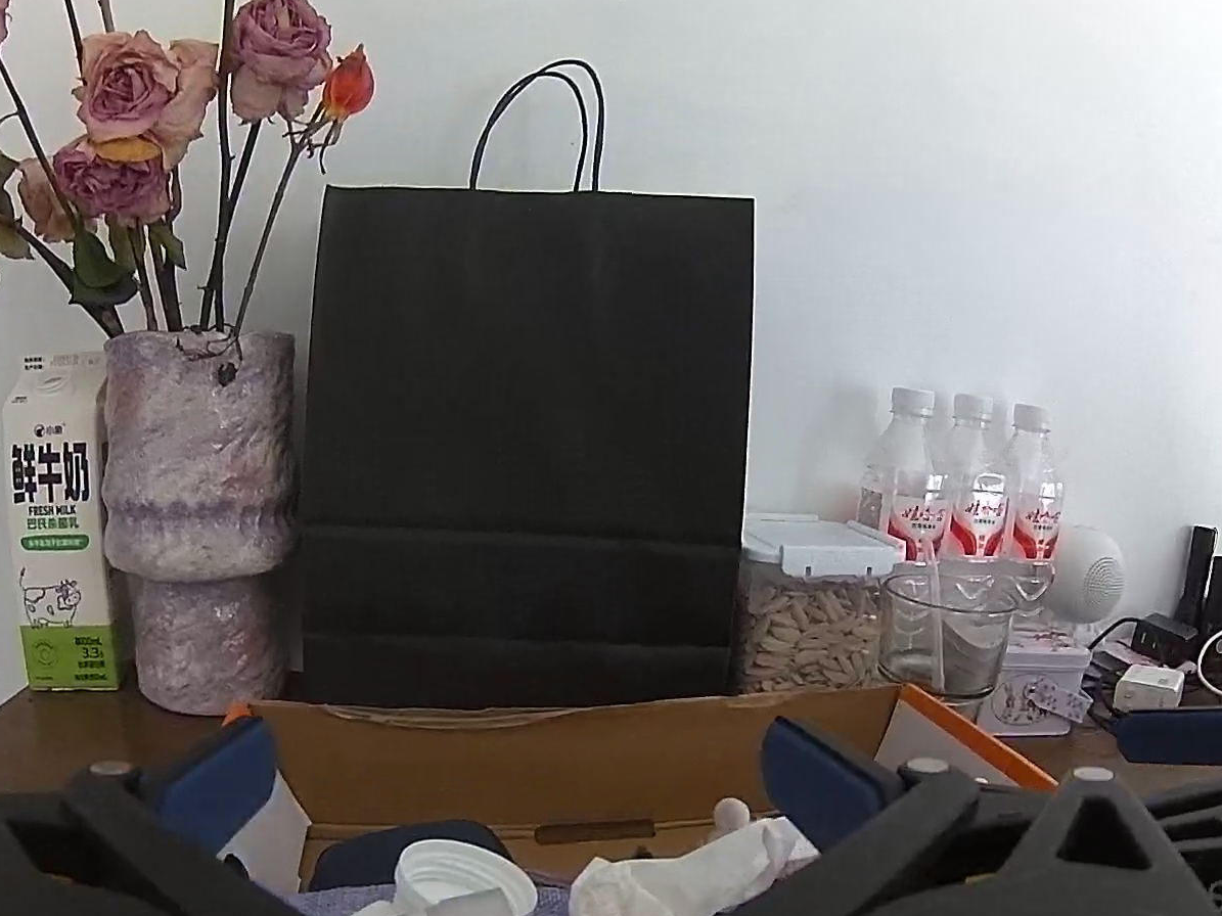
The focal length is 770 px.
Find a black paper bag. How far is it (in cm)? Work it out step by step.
Pixel: (530, 391)
Edge pixels: (310, 374), (748, 397)
Apparent size = √((748 - 310)² + (397 - 374)²) = 439 px
True size ≈ 24.9 cm
Distance = focal length × true size / apparent size = 770 × 24.9 / 439 = 43.7 cm
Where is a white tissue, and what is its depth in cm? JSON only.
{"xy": [672, 898], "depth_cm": 20.0}
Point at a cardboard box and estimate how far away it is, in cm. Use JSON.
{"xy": [570, 787], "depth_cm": 34.4}
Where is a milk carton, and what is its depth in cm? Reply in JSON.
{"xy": [53, 409], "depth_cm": 43.2}
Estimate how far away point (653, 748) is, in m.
0.344
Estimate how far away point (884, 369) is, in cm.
53.1
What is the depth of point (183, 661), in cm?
44.9
